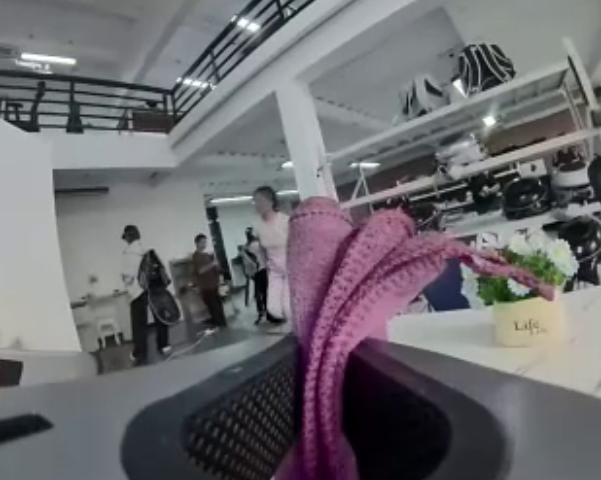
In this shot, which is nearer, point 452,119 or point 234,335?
point 452,119

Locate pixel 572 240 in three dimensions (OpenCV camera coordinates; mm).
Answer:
(1606, 59, 1346)

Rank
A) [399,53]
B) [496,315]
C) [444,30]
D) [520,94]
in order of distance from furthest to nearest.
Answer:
[399,53] → [444,30] → [520,94] → [496,315]

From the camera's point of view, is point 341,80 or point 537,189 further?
point 341,80

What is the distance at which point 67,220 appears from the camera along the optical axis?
12.957ft

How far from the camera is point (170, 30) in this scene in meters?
4.047

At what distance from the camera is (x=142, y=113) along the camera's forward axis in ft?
13.156

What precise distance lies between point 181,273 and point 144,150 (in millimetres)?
2255

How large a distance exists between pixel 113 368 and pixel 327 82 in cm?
412.9

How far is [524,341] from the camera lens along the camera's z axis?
38.8 cm

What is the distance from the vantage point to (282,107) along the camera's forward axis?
2.426 m

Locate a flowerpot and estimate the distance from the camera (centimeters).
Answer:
(528, 317), 38.2 centimeters

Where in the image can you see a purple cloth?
(333,360)

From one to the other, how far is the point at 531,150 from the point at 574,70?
0.529 metres

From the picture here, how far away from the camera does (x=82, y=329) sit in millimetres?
3877

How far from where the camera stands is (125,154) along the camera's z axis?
362.7 cm

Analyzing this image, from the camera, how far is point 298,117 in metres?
2.329

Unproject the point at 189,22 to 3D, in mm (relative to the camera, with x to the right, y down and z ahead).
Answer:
(-2557, -4662, 5221)

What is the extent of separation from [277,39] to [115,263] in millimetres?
4155
